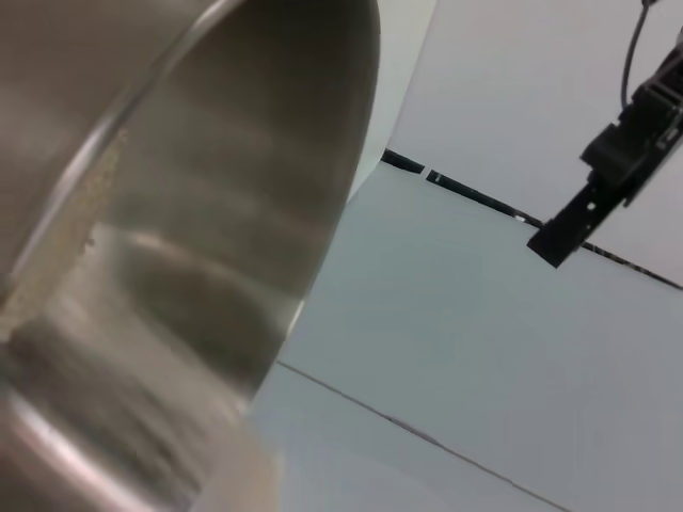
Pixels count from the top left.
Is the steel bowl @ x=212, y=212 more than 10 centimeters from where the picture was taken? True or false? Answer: True.
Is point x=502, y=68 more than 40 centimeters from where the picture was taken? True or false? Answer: True.
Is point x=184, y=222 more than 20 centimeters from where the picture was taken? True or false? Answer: True.
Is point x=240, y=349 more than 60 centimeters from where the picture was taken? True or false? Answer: False.
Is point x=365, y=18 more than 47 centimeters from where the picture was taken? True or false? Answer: False.
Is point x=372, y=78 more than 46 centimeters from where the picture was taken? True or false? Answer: False.
